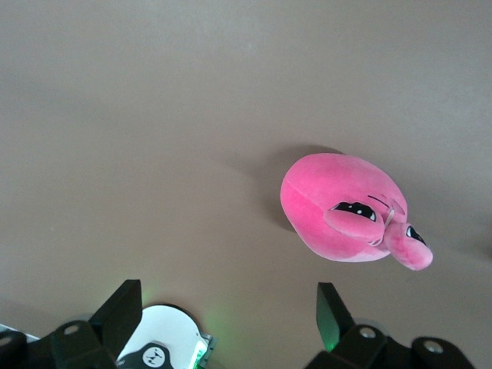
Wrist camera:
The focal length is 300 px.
### Estimate how far from the lens the pink toy at (344, 207) is. Tell me briefly.
The pink toy at (344, 207) sits about 33cm away.

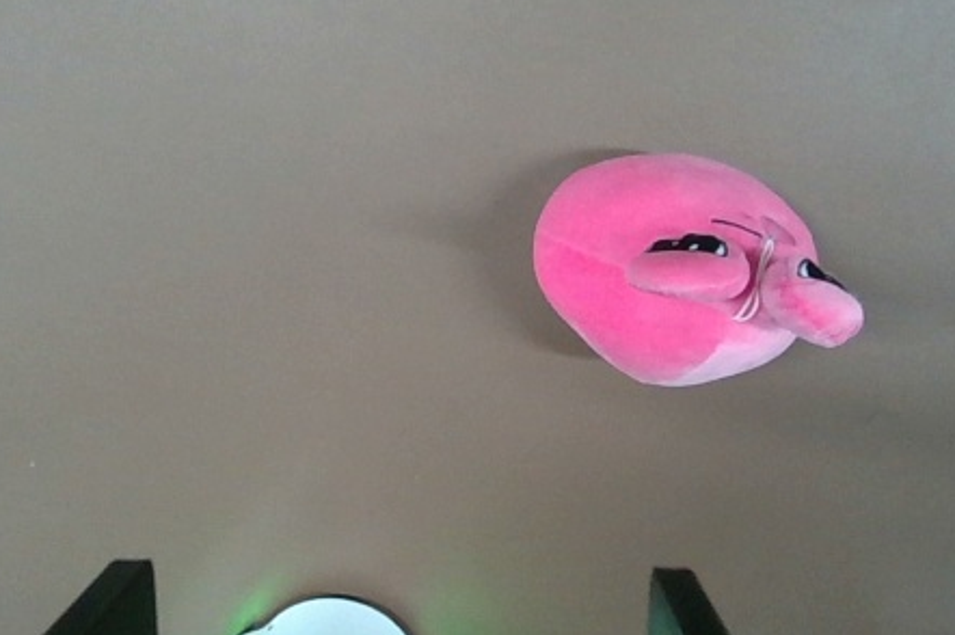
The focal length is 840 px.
### Estimate how far from the lens the pink toy at (681, 271) is. Tell me briefly.
The pink toy at (681, 271) sits about 43cm away.

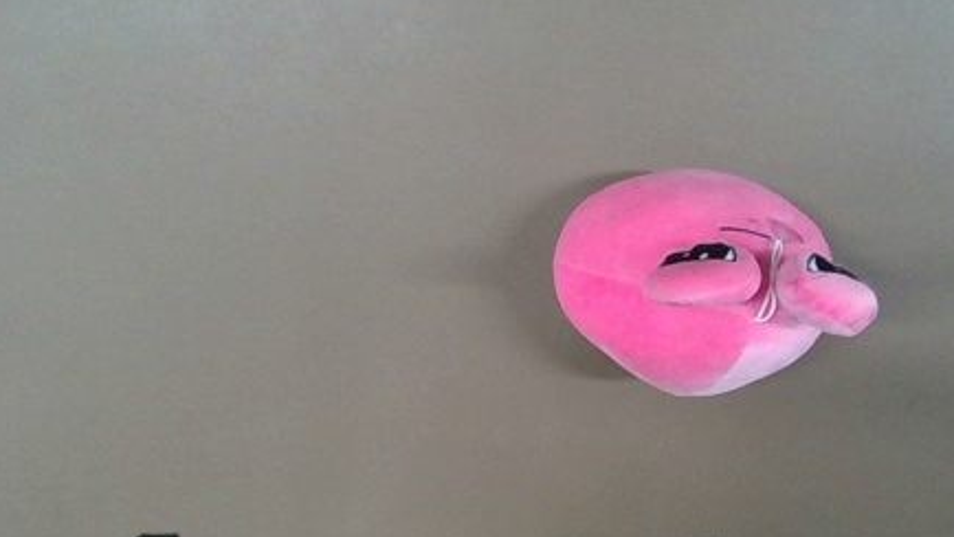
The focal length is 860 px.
### Estimate how far from the lens the pink toy at (693, 274) is. Tell me briefly.
The pink toy at (693, 274) sits about 45cm away.

